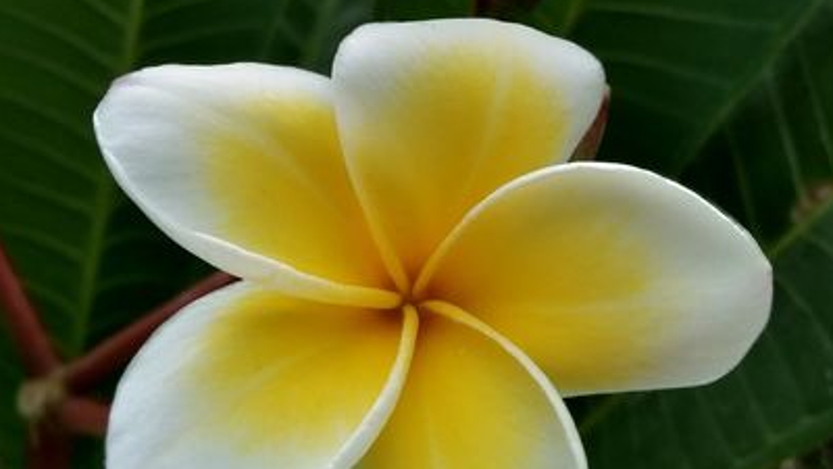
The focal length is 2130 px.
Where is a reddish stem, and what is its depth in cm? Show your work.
Position in the image: (130, 338)
Endpoints: (65, 386), (221, 274)
Apparent size = sqrt((221 - 65)^2 + (386 - 274)^2) = 192 px
Real size ≈ 2.3 cm
Depth = focal length * real size / apparent size = 2130 * 2.3 / 192 = 25.5 cm
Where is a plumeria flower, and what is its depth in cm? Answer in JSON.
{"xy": [409, 315], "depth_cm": 21.5}
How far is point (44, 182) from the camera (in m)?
0.319
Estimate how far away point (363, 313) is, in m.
0.218
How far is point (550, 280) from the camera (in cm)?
21.3
